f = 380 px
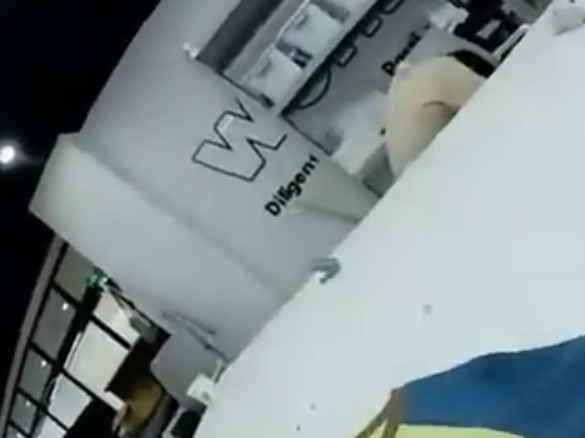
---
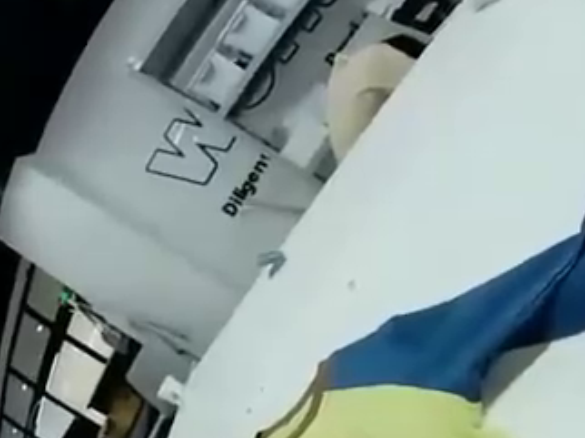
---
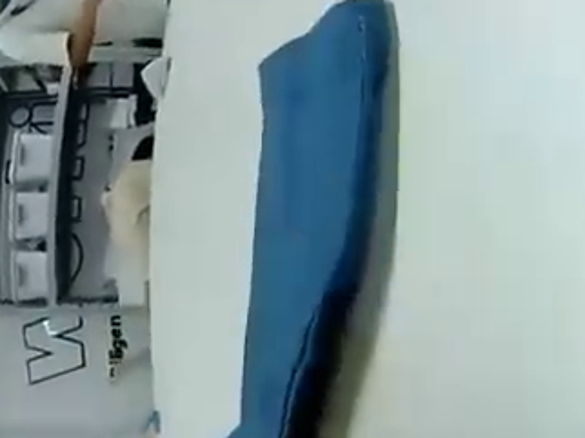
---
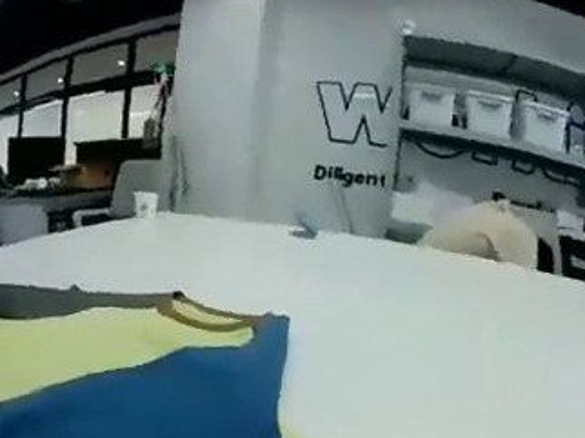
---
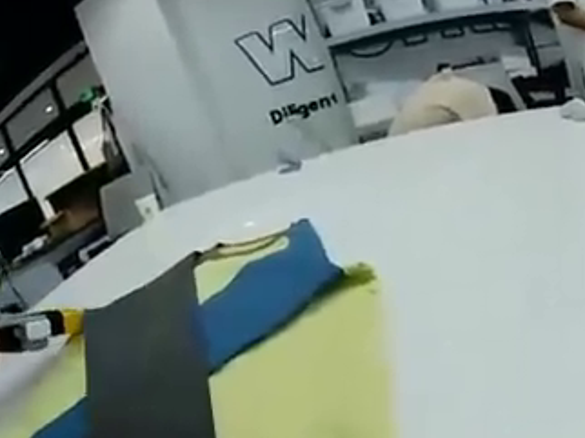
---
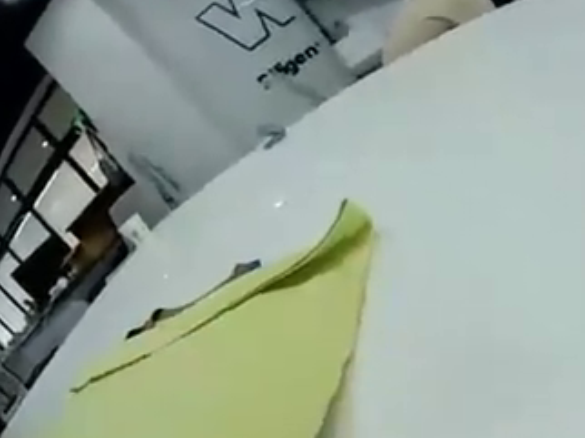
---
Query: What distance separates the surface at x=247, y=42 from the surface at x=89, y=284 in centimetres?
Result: About 190 cm.
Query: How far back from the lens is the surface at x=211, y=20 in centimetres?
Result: About 241 cm.
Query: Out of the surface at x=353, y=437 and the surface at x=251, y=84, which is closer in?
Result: The surface at x=353, y=437.
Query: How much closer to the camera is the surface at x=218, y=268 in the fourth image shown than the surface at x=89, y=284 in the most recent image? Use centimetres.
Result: 147 cm.
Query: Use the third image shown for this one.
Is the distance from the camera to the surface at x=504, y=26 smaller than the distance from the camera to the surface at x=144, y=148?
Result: Yep.
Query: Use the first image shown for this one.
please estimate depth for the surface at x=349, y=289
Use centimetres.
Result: About 71 cm.
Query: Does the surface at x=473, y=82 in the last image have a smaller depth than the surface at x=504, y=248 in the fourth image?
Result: Yep.
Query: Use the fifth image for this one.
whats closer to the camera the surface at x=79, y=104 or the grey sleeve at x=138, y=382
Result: The grey sleeve at x=138, y=382.
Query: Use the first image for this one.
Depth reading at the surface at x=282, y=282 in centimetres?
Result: About 275 cm.
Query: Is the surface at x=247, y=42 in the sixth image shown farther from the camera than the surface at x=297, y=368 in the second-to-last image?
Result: Yep.
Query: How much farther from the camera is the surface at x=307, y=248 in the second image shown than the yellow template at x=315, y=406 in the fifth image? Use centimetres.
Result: 59 cm.
